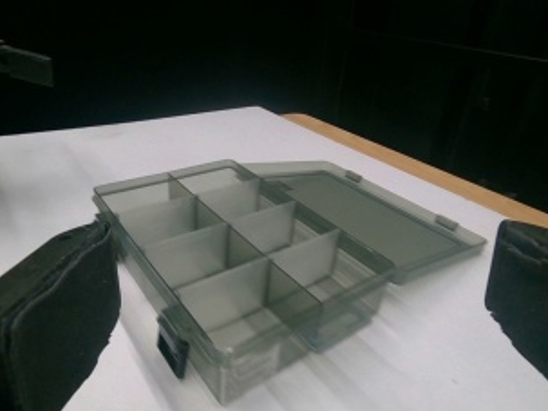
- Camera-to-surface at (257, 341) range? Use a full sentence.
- The z-distance from the camera to the surface at (257, 341) is 18.7 cm.
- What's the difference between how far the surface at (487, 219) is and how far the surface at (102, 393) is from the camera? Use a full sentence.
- Behind the surface at (102, 393), at a greater camera distance, sits the surface at (487, 219), by 20.4 cm.
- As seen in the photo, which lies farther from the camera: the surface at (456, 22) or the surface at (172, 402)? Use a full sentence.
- Comparing the surface at (456, 22) with the surface at (172, 402), the object at greater depth is the surface at (456, 22).
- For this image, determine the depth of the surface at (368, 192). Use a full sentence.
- From the lens, the surface at (368, 192) is about 41.7 cm away.
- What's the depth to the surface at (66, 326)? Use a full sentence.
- In camera coordinates, the surface at (66, 326) has a depth of 6.7 cm.
